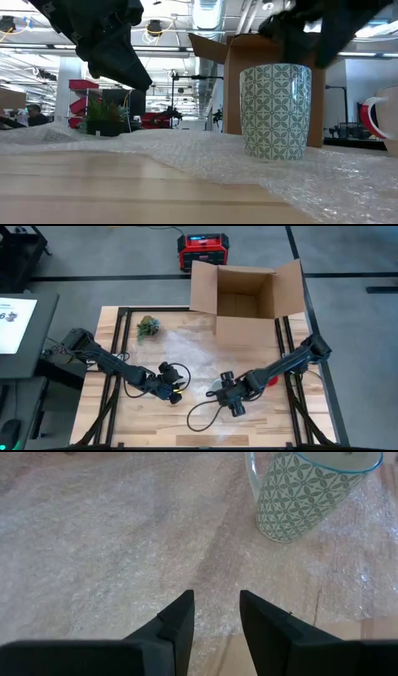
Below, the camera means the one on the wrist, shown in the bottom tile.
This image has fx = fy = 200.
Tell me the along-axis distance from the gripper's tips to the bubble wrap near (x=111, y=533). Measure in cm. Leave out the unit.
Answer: 14.5
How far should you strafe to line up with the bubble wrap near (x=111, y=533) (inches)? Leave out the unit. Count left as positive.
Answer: 4.6
